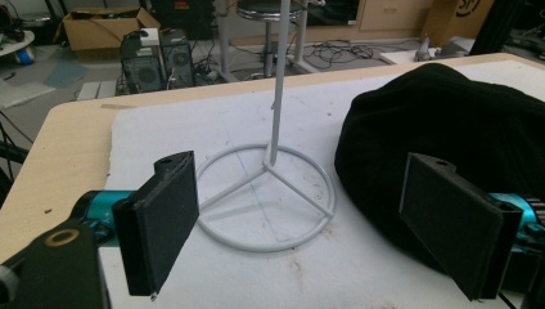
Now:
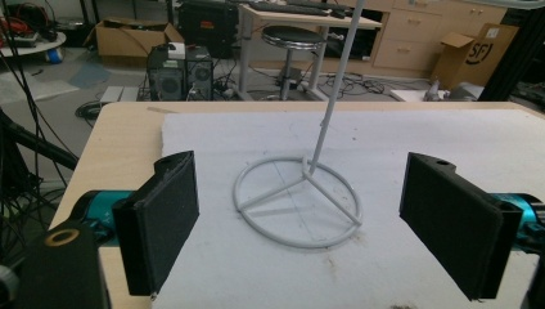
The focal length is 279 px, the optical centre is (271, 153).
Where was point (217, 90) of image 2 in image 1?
[201, 74]
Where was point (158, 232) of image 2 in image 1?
on the gripper
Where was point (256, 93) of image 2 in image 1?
[240, 72]
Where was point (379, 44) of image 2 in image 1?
[364, 6]
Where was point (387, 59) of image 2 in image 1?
[374, 21]
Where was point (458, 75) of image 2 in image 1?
[448, 29]
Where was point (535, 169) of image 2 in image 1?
hidden
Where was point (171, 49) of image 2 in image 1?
[143, 36]
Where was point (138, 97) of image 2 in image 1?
[116, 91]
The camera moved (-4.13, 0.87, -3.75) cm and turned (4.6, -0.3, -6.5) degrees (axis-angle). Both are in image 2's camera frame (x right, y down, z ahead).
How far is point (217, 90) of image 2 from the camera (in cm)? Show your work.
In image 1: (201, 74)
Lens distortion: small
Corrected for the turn = (201, 74) rotated by (-4.6, 0.3, 6.5) degrees = (212, 91)
Shift in x = 212 - 217 = -5 px, too small to triangulate
Depth ≈ 202.2 cm
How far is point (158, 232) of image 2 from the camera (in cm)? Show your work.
In image 1: it moves with the camera, so can't triangulate
Depth ≈ 7.0 cm
